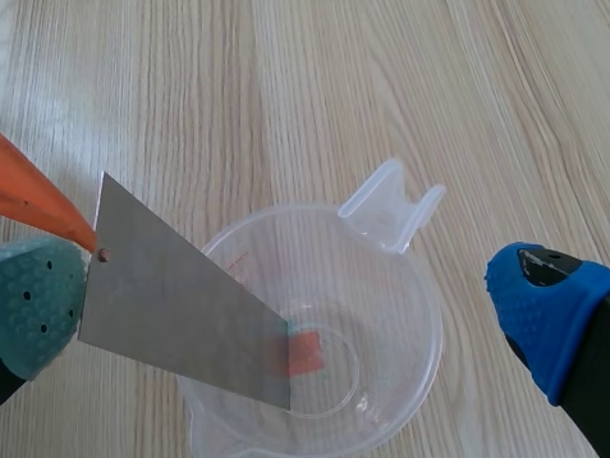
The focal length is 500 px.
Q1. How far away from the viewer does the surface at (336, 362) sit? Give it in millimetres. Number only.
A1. 256

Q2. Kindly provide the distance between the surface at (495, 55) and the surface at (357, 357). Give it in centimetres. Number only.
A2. 24.1

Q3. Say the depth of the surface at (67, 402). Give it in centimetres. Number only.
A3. 25.6

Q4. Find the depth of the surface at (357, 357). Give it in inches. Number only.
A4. 10.1

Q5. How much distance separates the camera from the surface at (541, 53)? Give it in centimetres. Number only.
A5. 35.4

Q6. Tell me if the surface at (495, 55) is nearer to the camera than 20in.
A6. yes

